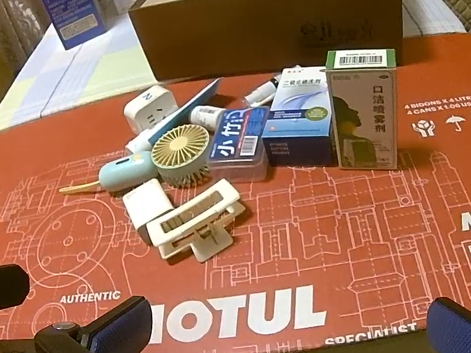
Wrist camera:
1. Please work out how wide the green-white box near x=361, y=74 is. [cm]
5.1 cm or so.
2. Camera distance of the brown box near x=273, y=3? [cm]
The camera is 45.1 cm from the brown box near x=273, y=3.
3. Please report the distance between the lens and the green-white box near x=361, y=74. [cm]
Roughly 31.5 cm.
